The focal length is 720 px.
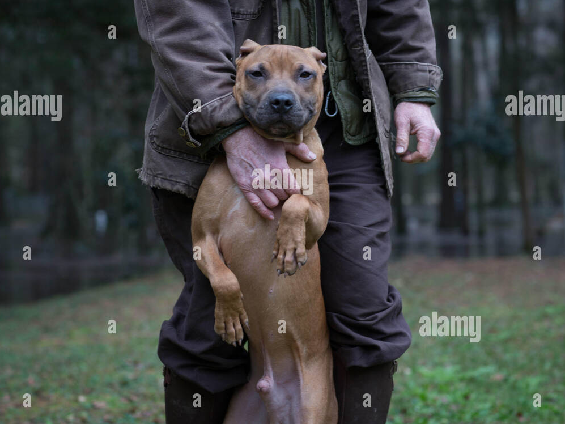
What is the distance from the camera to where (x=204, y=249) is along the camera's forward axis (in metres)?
2.64

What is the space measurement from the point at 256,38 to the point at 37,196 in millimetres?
40172

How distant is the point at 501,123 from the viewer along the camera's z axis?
19199mm

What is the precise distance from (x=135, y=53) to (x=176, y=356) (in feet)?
48.3

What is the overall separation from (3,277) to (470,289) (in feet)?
34.4

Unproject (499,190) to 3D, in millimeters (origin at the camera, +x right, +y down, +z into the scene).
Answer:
(9719, -952, 32365)

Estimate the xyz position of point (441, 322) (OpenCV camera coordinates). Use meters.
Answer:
(1.87, 1.29, 8.49)

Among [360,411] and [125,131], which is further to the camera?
[125,131]

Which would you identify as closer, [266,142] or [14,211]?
[266,142]

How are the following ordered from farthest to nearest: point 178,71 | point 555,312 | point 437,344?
point 555,312
point 437,344
point 178,71

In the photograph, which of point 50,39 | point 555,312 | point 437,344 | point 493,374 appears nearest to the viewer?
point 493,374

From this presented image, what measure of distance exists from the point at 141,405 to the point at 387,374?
324 cm

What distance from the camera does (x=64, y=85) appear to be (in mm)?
18555

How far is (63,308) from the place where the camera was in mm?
10974

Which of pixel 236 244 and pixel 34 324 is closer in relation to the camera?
pixel 236 244

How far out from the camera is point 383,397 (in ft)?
9.38

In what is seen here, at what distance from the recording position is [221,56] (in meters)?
2.62

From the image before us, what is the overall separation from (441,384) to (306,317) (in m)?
3.49

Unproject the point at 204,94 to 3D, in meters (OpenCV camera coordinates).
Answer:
(-0.27, -0.41, 2.52)

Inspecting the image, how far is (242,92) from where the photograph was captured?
2.61 m

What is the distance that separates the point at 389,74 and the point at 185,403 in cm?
161

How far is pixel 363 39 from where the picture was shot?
9.34 ft

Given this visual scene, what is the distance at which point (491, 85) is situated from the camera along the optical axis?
101 ft
